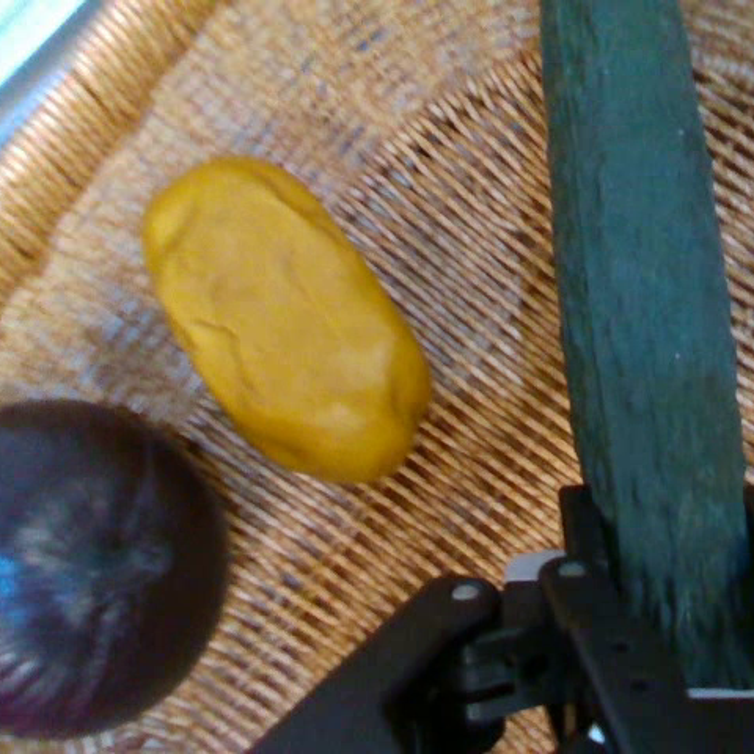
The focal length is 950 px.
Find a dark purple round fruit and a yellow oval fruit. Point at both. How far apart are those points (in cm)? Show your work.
Dark purple round fruit: pixel (91, 564), depth ≈ 21.4 cm
Yellow oval fruit: pixel (285, 340), depth ≈ 22.7 cm
Difference in the image plane ≈ 6.5 cm
Depth difference = 22.7 - 21.4 = 1.3 cm
Straight-line distance = sqrt(difference in the image plane^2 + depth difference^2) = sqrt(6.5^2 + 1.3^2) = 6.6 cm
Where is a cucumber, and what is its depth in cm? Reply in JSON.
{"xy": [640, 299], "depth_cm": 16.1}
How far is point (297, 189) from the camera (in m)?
0.241
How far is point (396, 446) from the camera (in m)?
0.236
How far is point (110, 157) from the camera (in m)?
0.252
